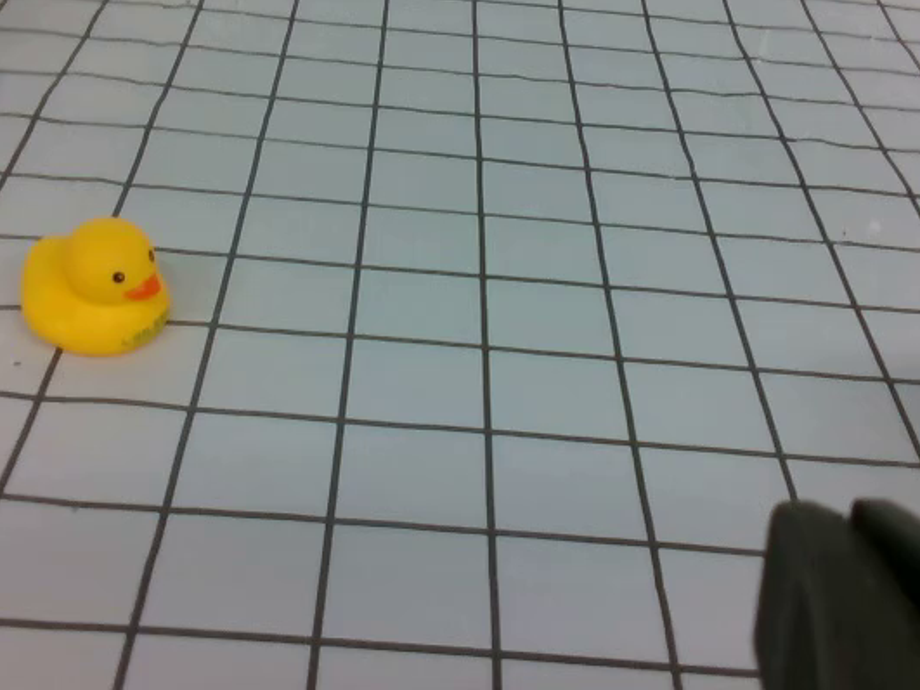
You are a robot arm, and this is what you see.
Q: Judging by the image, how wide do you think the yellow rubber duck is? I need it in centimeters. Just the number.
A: 3.9
